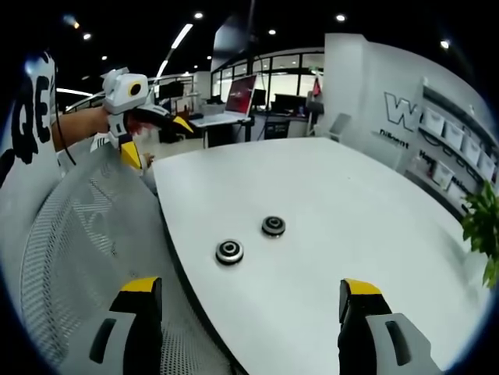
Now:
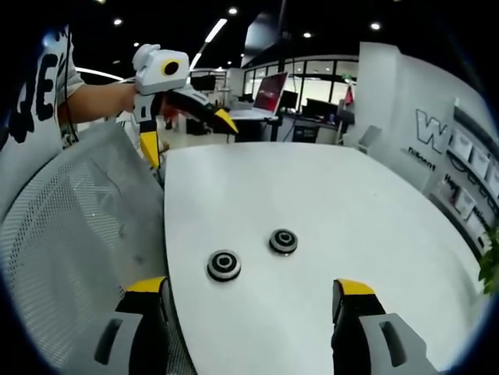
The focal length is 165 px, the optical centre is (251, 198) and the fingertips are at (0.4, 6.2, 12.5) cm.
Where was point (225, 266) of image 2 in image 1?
[231, 251]
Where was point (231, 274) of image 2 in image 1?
[236, 257]
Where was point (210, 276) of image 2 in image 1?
[219, 262]
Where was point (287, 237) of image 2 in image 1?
[276, 221]
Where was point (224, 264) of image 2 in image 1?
[230, 250]
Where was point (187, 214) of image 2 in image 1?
[186, 214]
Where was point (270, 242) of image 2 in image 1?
[262, 228]
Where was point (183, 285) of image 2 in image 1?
[197, 273]
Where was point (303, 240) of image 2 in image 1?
[290, 223]
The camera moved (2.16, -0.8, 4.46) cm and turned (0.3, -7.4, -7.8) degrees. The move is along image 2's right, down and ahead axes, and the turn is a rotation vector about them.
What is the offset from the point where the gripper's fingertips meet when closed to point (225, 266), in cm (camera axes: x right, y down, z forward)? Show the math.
Same point in image 1: (231, 251)
Lens distortion: small
Without the rotation = (231, 251) rotated by (-0.3, 7.4, 7.8) degrees = (245, 250)
Parallax in x = 245 − 225 = 20 px
Pixels from centre = 245 − 251 = -6 px
Depth = (focal length × move right − pixels from centre × move ahead) ÷ parallax = (165 × 2.16 − (-6) × 4.46) ÷ 20 = (356.4 − (-26.76)) ÷ 20 = 383.16 ÷ 20 = 19.2 cm
Right of the camera ≈ -3.2 cm
Down from the camera ≈ 8.3 cm
Offset = (right, down, depth) − fingertips = (-3.2, 8.3, 19.2) − (0.4, 6.2, 12.5) = (-3.6, 2.1, 6.7) cm
Between the fingers? no
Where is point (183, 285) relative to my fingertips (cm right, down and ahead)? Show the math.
Same point in image 1: (197, 273)
Lens distortion: too large to triangulate
Depth ≈ 17.8 cm
Right of the camera ≈ -8.7 cm
Down from the camera ≈ 11.1 cm
Offset = (right, down, depth) − fingertips = (-8.7, 11.1, 17.8) − (0.4, 6.2, 12.5) = (-9.1, 4.9, 5.3) cm
Between the fingers? no
